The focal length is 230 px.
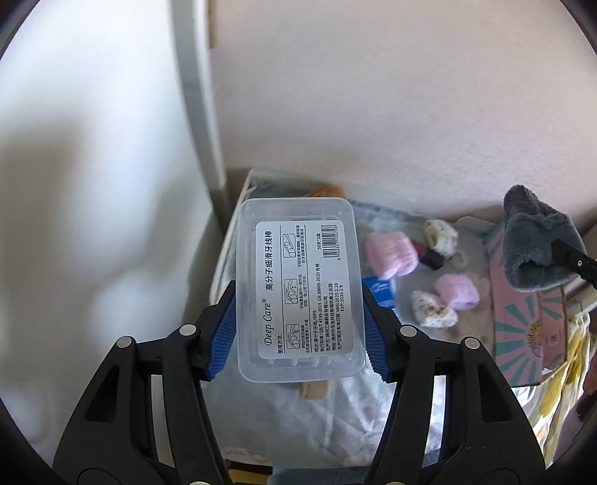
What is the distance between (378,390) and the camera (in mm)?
212

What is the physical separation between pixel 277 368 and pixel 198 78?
0.250 metres

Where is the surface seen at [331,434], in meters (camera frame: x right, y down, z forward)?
(0.040, 0.218, 0.186)

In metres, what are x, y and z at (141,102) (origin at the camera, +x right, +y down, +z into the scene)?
(-0.116, -0.105, 0.119)

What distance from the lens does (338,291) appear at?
3.83 inches

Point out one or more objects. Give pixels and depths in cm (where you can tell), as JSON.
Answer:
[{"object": "clear plastic floss-pick box", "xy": [300, 287]}, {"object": "floral-clothed desk", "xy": [328, 421], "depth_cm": 19.3}]

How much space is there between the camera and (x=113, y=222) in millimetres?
129

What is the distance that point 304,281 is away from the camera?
0.098 meters

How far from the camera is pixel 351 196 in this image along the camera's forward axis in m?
0.353

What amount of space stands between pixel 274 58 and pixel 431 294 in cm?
36.2

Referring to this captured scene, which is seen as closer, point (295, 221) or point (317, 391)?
point (295, 221)

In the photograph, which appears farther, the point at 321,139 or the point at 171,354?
the point at 321,139

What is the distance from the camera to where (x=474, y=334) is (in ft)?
0.825

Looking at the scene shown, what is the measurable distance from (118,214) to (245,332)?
0.133 meters

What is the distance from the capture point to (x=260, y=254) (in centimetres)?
10.3

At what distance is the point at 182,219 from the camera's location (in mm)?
239

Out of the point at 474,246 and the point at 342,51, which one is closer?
the point at 342,51

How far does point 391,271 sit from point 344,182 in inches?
6.12
